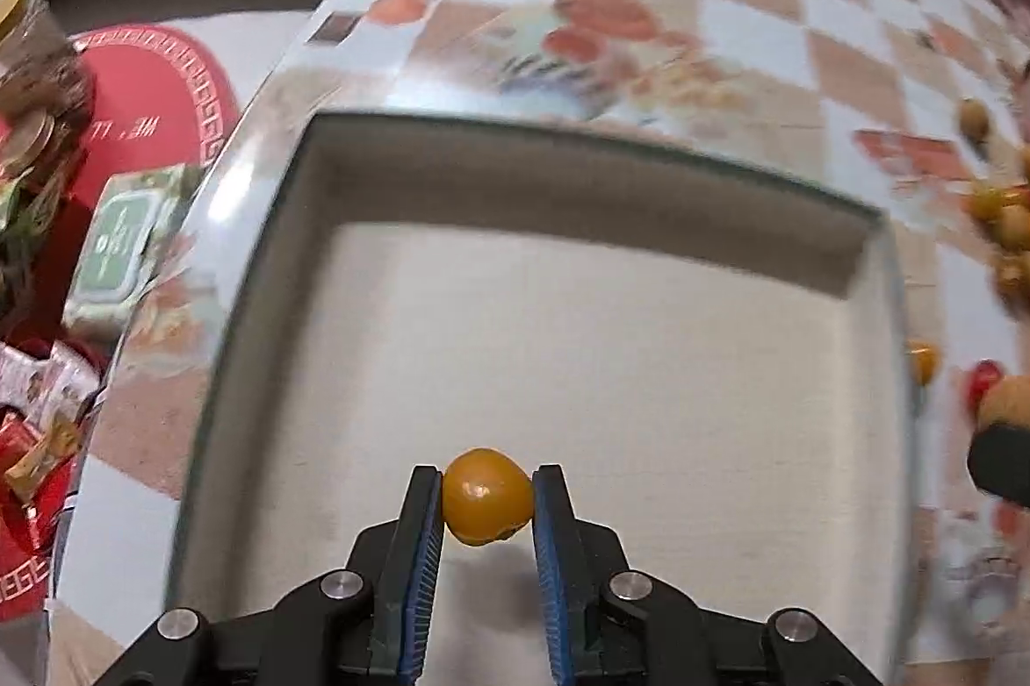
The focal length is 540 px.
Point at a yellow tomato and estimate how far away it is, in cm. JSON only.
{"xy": [485, 497], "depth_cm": 11.2}
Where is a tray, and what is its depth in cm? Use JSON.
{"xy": [571, 358], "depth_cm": 16.9}
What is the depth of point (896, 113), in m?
0.214
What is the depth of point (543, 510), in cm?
10.5
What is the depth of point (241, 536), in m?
0.150
